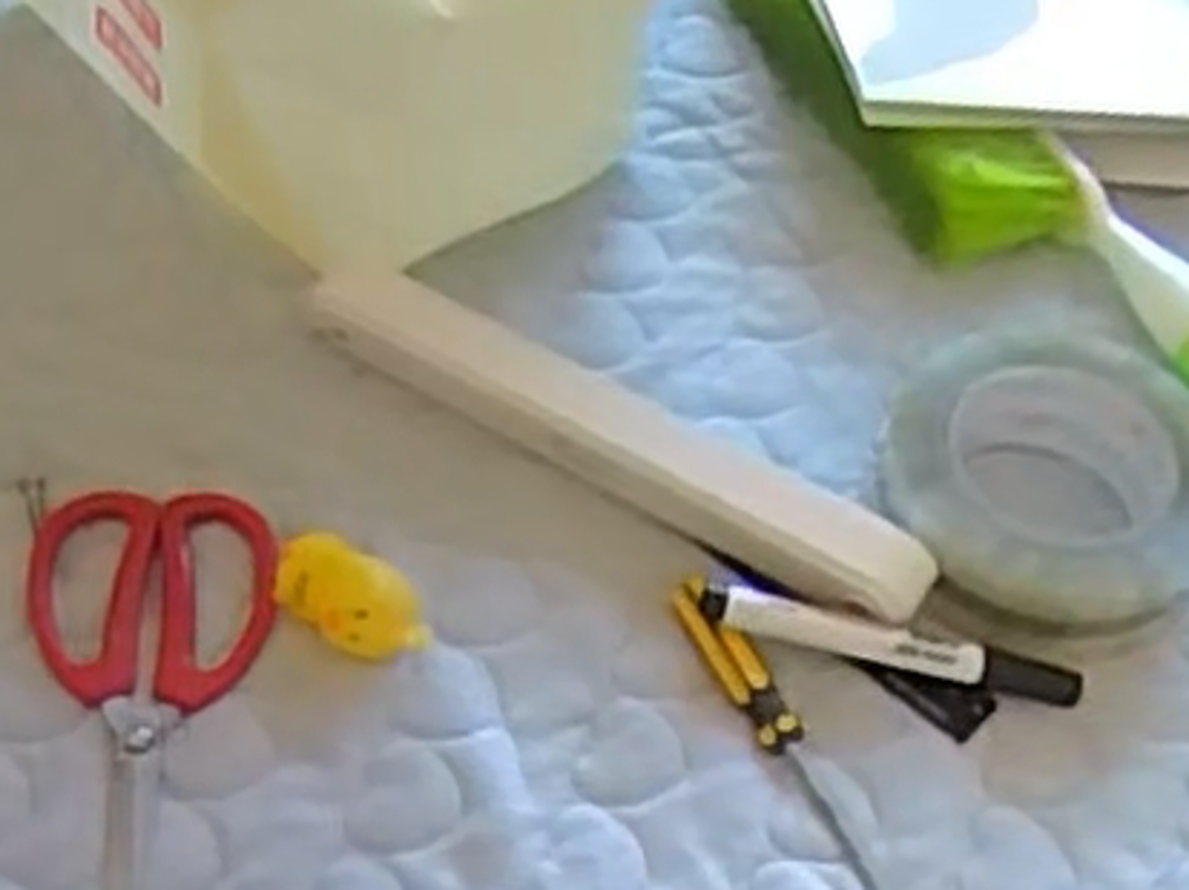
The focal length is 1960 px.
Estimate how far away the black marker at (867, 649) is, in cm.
68.7
